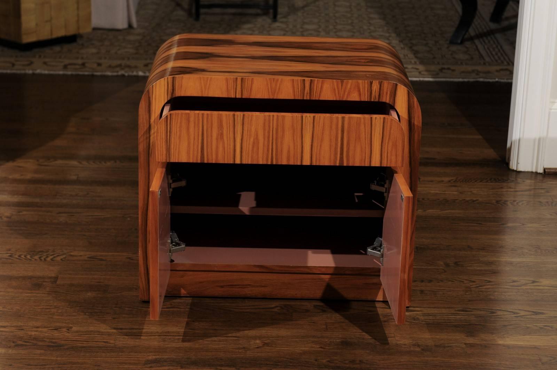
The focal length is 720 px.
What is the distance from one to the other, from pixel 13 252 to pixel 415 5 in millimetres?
4455

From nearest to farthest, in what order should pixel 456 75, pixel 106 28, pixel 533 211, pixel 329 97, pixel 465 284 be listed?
pixel 329 97
pixel 465 284
pixel 533 211
pixel 456 75
pixel 106 28

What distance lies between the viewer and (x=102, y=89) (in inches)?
141

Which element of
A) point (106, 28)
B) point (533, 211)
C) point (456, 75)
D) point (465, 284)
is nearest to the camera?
point (465, 284)

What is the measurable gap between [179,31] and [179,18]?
1.34 feet

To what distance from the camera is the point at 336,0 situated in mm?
5930

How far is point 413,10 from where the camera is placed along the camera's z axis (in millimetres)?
5527

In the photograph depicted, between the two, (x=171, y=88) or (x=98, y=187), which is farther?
(x=98, y=187)

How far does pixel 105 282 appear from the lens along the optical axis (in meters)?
1.82

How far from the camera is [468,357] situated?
154 centimetres

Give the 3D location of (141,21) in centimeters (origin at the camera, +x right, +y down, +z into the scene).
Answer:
(-96, -115, 508)

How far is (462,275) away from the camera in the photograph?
189 centimetres

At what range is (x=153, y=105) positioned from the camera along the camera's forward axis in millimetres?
1527

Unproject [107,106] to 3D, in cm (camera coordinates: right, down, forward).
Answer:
(-78, -36, 330)

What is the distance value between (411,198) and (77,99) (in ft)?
7.85

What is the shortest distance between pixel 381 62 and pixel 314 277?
1.73 ft

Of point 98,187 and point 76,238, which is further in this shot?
point 98,187

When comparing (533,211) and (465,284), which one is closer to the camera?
(465,284)

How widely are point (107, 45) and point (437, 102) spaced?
2.09m

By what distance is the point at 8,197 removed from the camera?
2.32 metres

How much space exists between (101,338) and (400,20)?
13.7 ft

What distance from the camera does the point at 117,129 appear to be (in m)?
3.02

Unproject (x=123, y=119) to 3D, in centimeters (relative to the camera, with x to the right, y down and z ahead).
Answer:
(-67, -28, 313)
